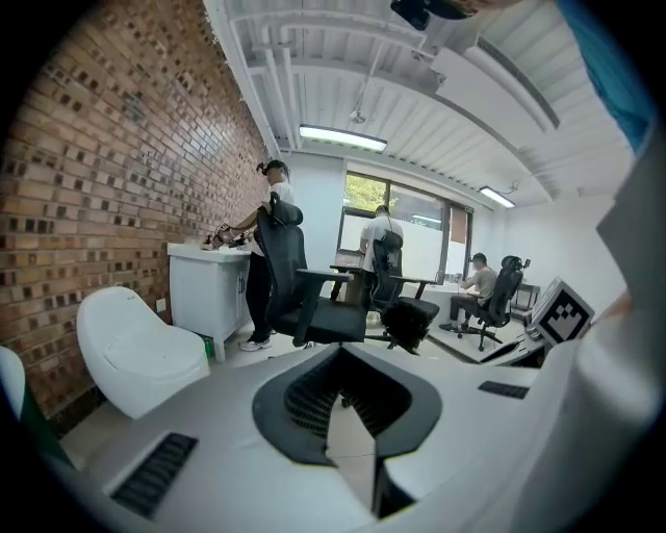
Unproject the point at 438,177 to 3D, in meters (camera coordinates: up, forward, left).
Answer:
(1.810, 2.807, -2.206)

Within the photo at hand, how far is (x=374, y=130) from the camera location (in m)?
2.082

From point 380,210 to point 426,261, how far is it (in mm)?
2076

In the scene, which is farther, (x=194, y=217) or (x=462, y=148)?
(x=462, y=148)

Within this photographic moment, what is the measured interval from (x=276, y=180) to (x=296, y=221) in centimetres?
50.2

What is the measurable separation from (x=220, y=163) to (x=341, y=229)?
226.5 centimetres

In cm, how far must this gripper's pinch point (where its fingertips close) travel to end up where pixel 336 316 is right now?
80.8

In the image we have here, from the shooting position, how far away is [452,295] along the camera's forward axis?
6.825ft

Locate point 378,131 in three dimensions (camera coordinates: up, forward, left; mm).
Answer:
(2115, 2091, -684)

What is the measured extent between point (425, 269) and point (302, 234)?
10.232 feet

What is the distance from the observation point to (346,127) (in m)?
2.112

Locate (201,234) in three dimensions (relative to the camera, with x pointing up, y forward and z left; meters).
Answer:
(0.247, 1.188, 1.251)

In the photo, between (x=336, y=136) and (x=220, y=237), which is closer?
(x=220, y=237)

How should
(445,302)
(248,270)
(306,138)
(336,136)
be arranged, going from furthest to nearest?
(306,138) → (445,302) → (336,136) → (248,270)

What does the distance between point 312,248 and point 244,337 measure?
1.838 m

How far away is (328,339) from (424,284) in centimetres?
128.0

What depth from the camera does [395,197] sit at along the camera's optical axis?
10.439 ft

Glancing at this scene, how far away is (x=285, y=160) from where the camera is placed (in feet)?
8.650

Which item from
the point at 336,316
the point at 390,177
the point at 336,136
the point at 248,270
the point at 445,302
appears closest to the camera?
the point at 336,316

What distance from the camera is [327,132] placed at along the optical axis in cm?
174.9

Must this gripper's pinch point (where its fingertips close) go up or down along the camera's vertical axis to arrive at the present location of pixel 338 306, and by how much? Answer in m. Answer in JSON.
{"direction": "down", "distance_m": 0.261}

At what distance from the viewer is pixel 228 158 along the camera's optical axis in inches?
51.53

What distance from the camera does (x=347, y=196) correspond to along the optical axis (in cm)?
305.6

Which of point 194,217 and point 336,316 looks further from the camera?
point 194,217

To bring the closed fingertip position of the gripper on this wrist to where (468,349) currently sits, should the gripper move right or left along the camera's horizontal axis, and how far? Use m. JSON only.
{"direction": "right", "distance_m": 1.576}

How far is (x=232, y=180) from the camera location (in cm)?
150.5

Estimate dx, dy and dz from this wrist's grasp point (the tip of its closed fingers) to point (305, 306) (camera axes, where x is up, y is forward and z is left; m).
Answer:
(-0.141, 0.541, 0.140)
